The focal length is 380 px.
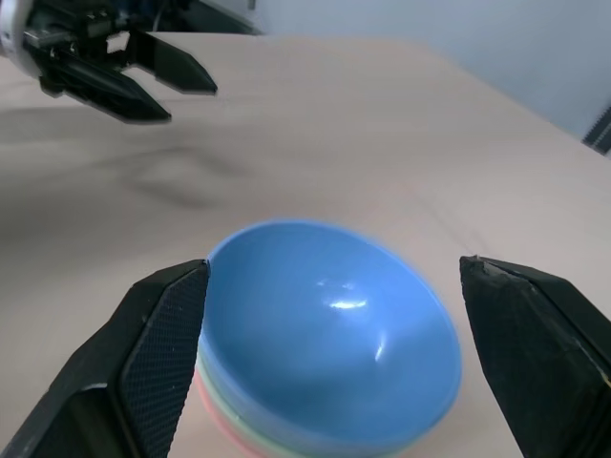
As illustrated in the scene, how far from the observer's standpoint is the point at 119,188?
324mm

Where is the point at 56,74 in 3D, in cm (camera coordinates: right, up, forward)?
(-16.3, 10.3, 24.8)

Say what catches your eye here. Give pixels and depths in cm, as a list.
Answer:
- blue bowl (329,334): 23.5 cm

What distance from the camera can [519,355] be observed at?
0.244ft

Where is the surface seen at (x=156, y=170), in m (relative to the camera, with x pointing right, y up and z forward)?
(-0.133, 0.054, 0.346)

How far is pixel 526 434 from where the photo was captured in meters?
0.073

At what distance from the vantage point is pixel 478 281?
92mm

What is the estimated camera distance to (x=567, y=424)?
0.063 m

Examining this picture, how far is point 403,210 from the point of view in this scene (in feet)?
1.263

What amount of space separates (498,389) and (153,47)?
0.306 m

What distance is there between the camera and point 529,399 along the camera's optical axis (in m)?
0.071

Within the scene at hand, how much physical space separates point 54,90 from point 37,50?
0.031 meters

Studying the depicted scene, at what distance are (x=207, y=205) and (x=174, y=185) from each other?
0.038 meters

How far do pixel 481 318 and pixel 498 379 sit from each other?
1.4 centimetres

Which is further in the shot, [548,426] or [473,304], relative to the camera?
[473,304]

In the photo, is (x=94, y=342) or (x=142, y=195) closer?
(x=94, y=342)

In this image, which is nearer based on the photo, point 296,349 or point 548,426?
point 548,426

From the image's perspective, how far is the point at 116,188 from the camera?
324 mm
